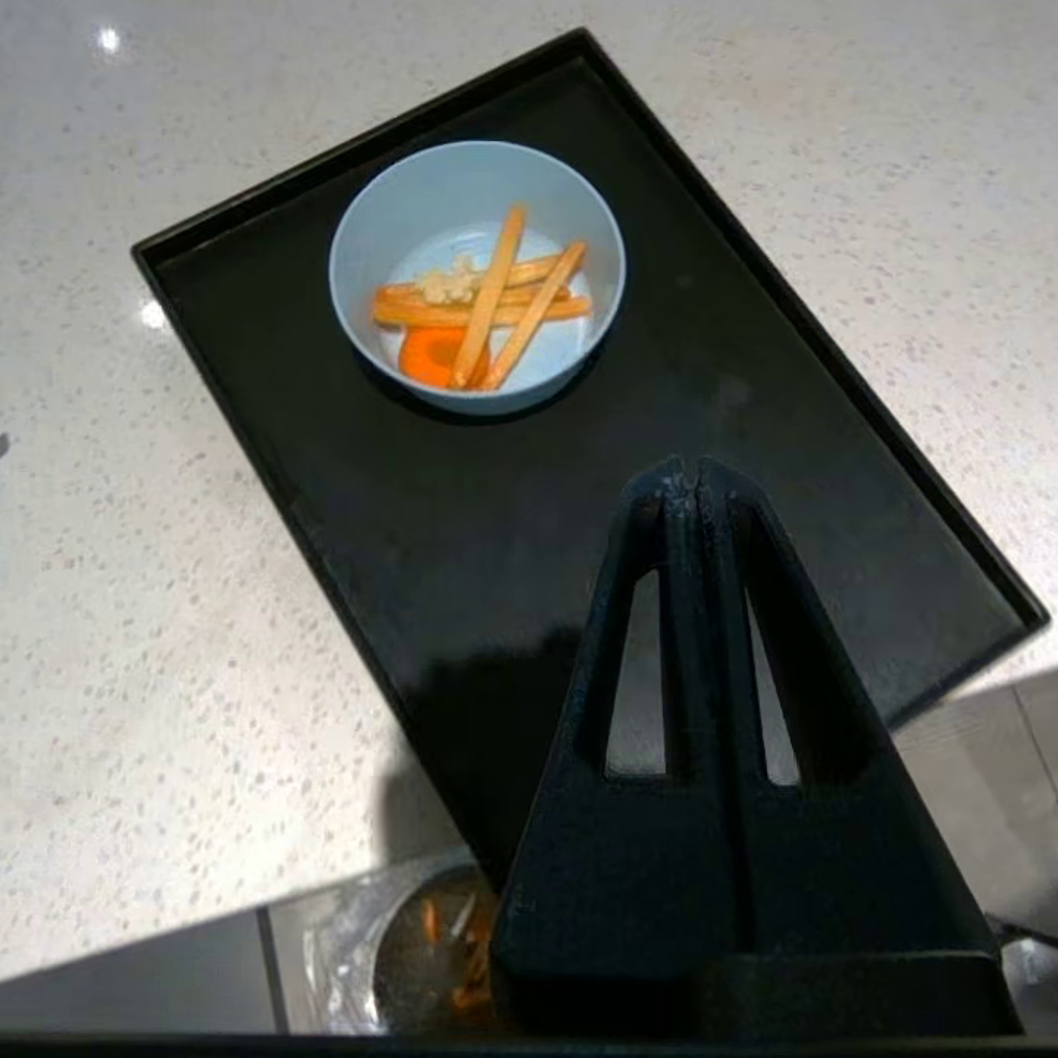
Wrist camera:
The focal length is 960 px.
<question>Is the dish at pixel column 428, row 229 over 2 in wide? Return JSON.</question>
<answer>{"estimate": true}</answer>
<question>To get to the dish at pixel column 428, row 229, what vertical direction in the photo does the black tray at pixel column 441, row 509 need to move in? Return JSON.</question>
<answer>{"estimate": "up"}</answer>
